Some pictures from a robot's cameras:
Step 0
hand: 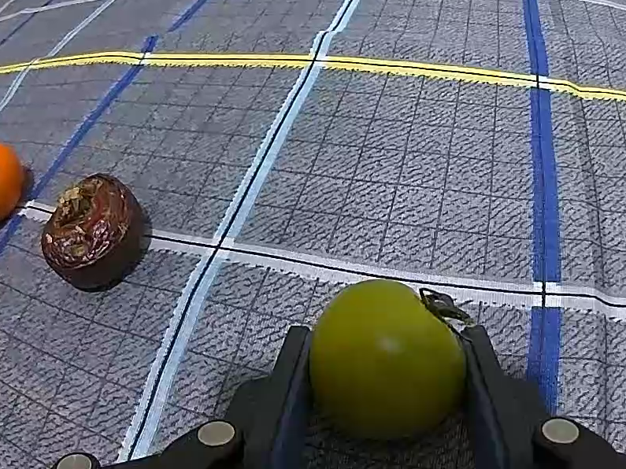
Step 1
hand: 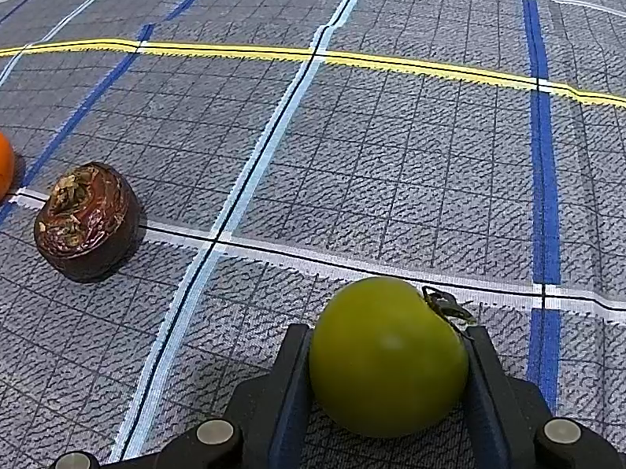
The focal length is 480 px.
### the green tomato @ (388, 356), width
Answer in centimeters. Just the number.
3.4

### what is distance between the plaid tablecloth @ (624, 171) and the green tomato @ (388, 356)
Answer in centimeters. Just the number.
12.9

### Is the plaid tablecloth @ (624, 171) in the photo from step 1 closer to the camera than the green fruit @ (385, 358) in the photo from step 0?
No.

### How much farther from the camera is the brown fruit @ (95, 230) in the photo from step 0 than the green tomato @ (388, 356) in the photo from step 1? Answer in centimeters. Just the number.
4.3

